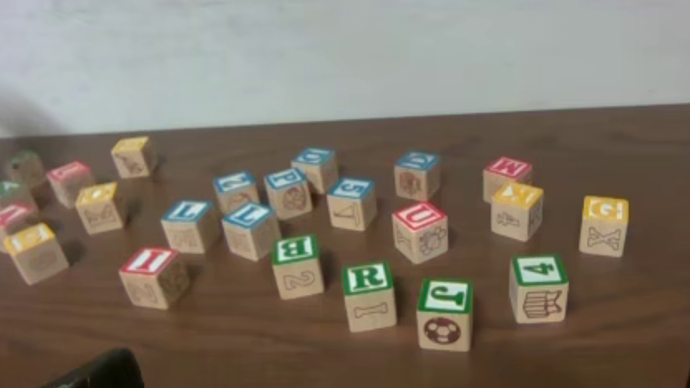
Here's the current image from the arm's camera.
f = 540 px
Determine whether the surface at (636, 367) or the surface at (369, 14) is closer to the camera.
surface at (636, 367)
What distance separates the surface at (254, 289) from the camera in cm? Digits only.
39.0
Ranking the surface at (510, 161) and the surface at (491, 9) by distance from the camera, which comes out farther?
surface at (491, 9)
Distance of the surface at (551, 40) relative to the surface at (136, 325) in cm? Digits only.
47.3
Next: the surface at (136, 325) or the surface at (551, 40), which is closer to the camera?
surface at (136, 325)
Length of the straight line joining the surface at (369, 14) and the surface at (491, 9) in cm? Digits only.
12.8
How far do you reckon the surface at (254, 289) is from the surface at (636, 367) in cm? Digits only.
25.1
